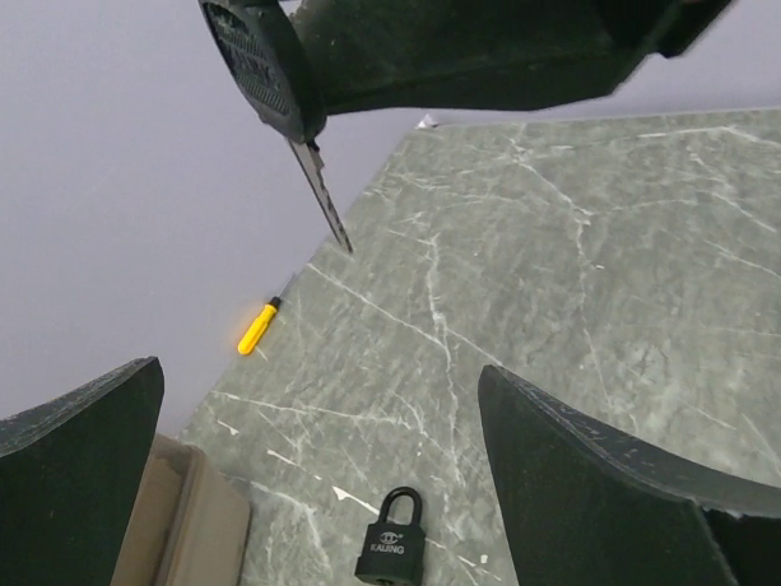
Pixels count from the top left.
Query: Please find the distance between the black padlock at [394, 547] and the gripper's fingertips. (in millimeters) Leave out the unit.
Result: 383
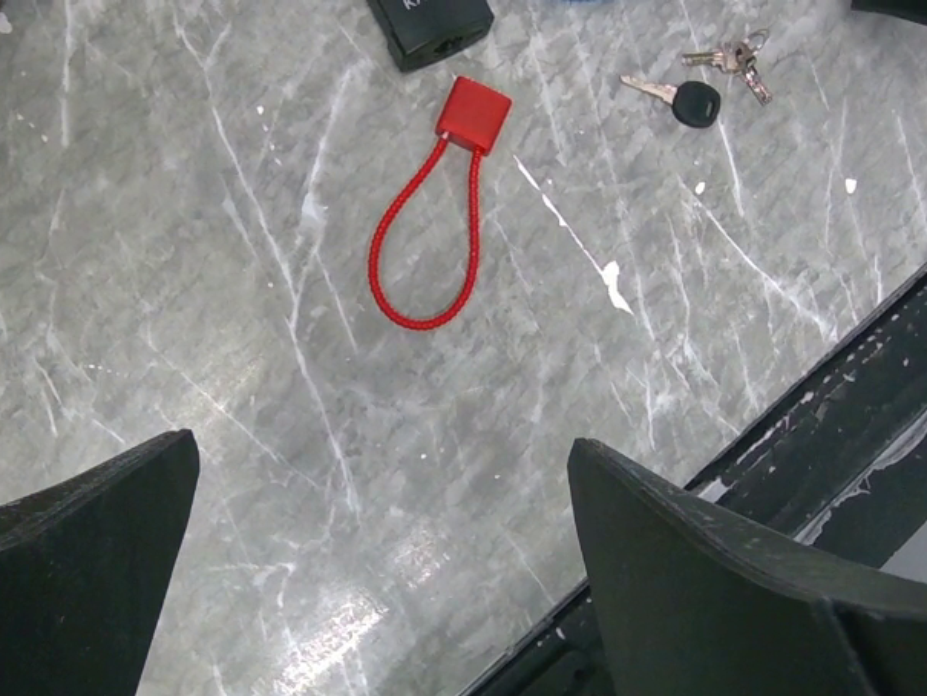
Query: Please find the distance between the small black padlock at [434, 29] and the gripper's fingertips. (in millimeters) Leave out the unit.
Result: 281
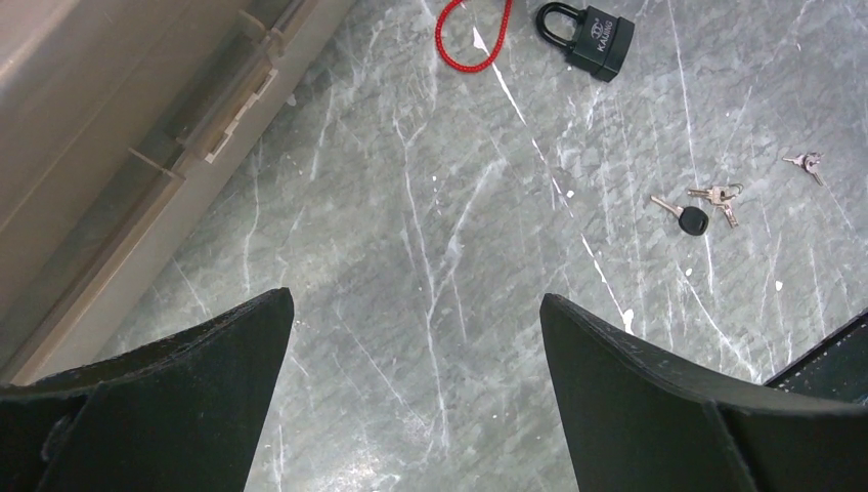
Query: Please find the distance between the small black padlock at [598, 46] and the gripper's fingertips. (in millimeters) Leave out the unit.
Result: 357
